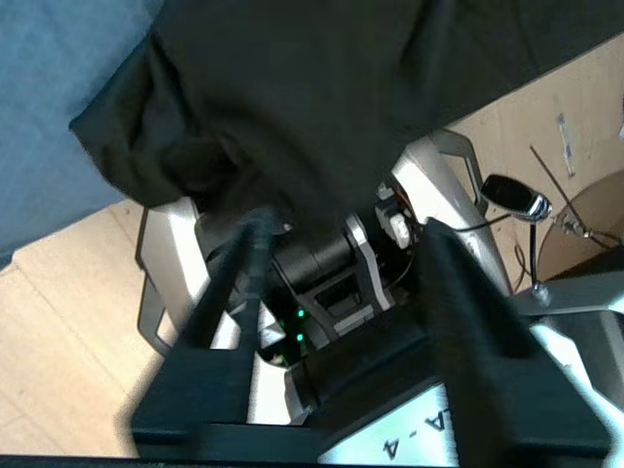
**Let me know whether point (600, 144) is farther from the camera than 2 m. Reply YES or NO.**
NO

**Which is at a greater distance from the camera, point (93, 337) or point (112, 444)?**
Point (112, 444)

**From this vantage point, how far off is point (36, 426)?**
0.906 m

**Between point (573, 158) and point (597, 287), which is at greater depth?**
Point (573, 158)

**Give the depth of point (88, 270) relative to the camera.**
0.798 m

